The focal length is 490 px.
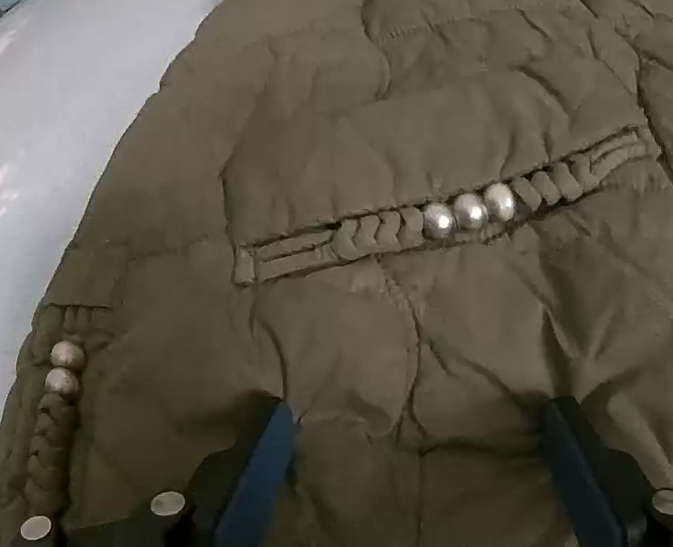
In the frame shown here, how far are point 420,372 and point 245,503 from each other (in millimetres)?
55

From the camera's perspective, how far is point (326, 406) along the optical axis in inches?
4.59

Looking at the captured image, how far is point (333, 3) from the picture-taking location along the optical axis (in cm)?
20.2

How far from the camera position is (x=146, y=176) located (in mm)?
165

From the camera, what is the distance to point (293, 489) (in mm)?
109

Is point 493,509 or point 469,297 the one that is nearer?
point 493,509

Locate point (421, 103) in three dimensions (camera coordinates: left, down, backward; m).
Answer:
(-0.027, -0.056, -0.151)

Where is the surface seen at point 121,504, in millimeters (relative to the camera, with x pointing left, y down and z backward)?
(59, 59, -108)

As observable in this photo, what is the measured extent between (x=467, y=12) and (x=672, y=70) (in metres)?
0.08

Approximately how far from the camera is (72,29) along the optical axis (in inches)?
15.90

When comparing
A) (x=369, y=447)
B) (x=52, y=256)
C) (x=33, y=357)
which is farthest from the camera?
(x=52, y=256)

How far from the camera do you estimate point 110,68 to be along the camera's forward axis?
1.025ft

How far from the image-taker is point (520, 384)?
0.11 metres

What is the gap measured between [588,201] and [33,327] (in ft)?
0.59

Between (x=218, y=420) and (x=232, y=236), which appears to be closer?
(x=218, y=420)

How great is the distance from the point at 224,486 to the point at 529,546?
0.07 metres

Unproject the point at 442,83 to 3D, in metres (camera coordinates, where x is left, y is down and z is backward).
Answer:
(-0.034, -0.065, -0.154)

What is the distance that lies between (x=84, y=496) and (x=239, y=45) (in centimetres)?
18.1

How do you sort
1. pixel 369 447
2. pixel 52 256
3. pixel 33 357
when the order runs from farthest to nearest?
1. pixel 52 256
2. pixel 33 357
3. pixel 369 447

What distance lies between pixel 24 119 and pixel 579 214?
0.40 m

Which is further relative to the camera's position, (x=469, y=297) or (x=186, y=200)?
(x=186, y=200)

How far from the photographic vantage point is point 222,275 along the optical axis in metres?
0.14

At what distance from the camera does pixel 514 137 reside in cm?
13.5
